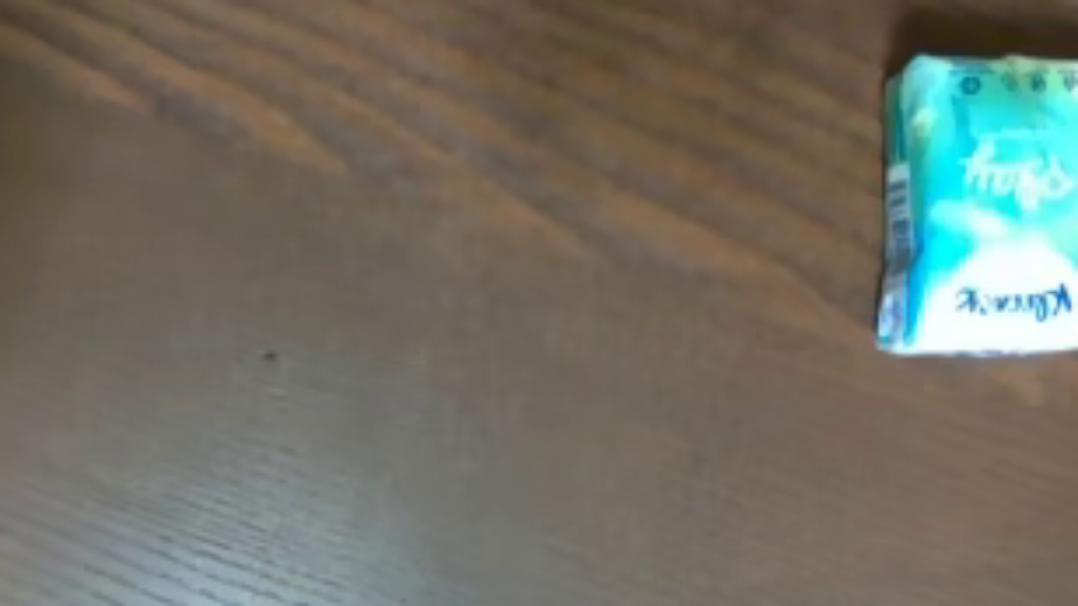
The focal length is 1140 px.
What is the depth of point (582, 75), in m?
0.32
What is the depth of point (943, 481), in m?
0.32
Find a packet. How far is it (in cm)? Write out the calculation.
Location: (999, 124)
Endpoints: (995, 350), (1000, 59)
Apparent span = sqrt((1000 - 995)^2 + (350 - 59)^2) = 291 px
Real span: about 7.3 cm
Depth = focal length * real span / apparent span = 1140 * 7.3 / 291 = 28.6 cm
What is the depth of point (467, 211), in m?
0.32
